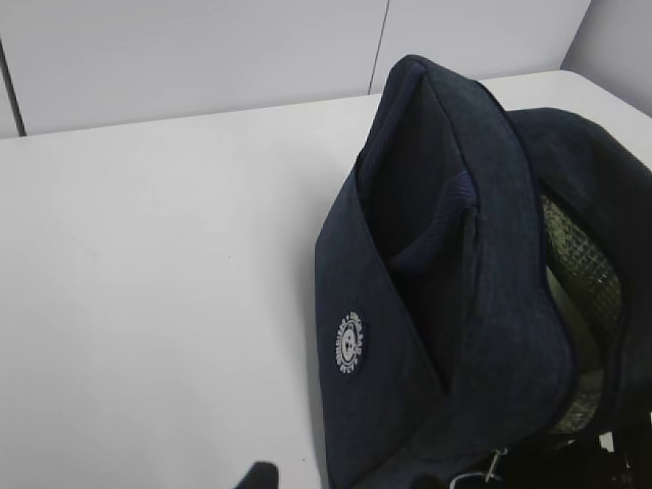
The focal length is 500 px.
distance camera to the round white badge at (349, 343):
286 millimetres.
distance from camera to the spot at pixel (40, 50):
411 millimetres.
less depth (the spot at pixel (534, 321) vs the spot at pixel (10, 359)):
The spot at pixel (534, 321).
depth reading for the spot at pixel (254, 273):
392 millimetres.
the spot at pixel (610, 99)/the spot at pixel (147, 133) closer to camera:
The spot at pixel (147, 133).
